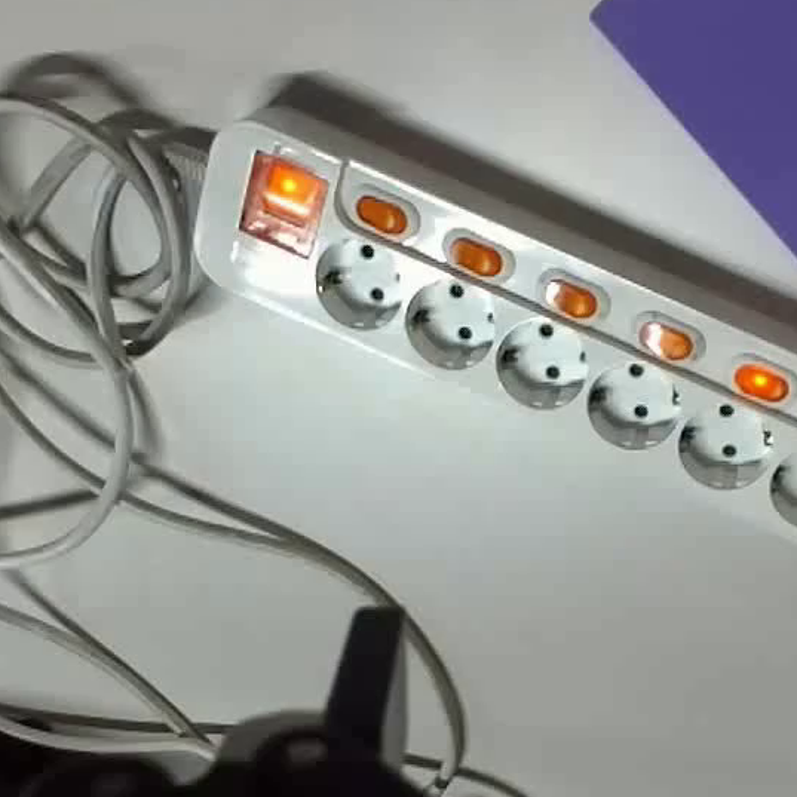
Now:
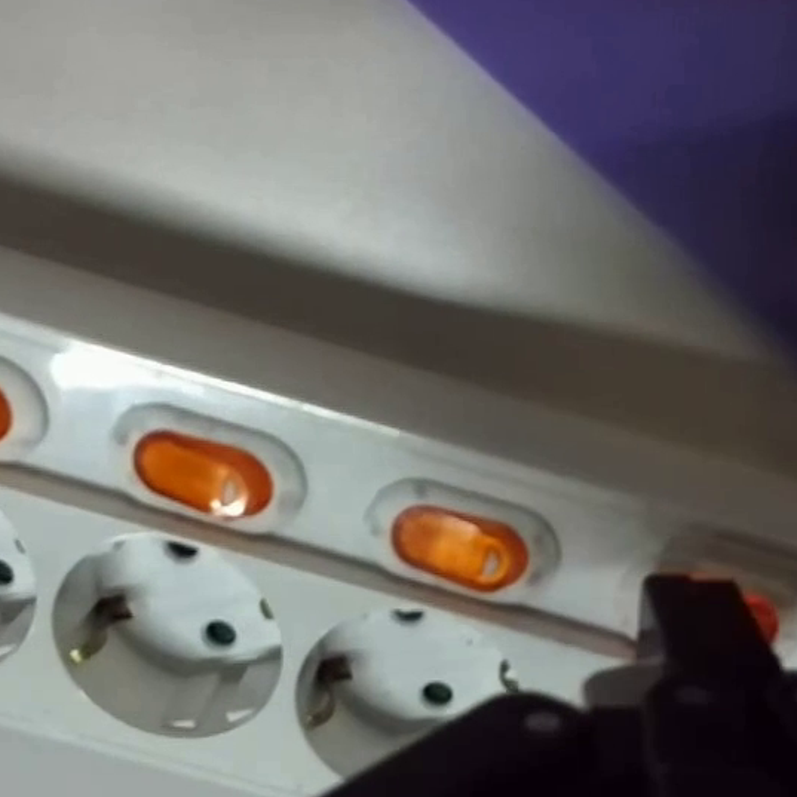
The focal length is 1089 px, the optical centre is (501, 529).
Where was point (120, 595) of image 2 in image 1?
[514, 349]
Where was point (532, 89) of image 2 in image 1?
[722, 159]
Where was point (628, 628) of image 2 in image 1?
[728, 384]
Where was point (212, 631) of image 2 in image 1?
[550, 371]
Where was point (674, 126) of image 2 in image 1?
[778, 180]
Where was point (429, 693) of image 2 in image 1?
[637, 411]
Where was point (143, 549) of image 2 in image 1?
[532, 328]
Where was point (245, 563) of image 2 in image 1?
[580, 336]
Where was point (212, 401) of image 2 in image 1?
[580, 270]
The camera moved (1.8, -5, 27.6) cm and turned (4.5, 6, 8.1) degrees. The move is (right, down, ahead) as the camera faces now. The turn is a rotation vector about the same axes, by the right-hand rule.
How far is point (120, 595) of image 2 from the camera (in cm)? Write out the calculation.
In image 1: (514, 349)
Lens distortion: small
Without the rotation = (514, 349) rotated by (-4.5, -6, -8.1) degrees = (381, 443)
Parallax in x = 381 - 120 = 261 px
Pixels from centre = 381 - 501 = -120 px
Depth = (focal length * move right - pixels from centre * move ahead) / parallax = (1089 * 1.8 - (-120) * 27.6) / 261 = (1960.2 - (-3312)) / 261 = 5272.2 / 261 = 20.2 cm
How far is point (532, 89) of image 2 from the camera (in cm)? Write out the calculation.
In image 1: (722, 159)
Lens distortion: small
Without the rotation = (722, 159) rotated by (-4.5, -6, -8.1) degrees = (556, 238)
Parallax in y = 238 - 89 = 149 px
Pixels from centre = 238 - 529 = -291 px
Depth = (focal length * move down - pixels from centre * move ahead) / parallax = (1089 * (-5) - (-291) * 27.6) / 149 = (-5445 - (-8031.6)) / 149 = 2586.6 / 149 = 17.4 cm
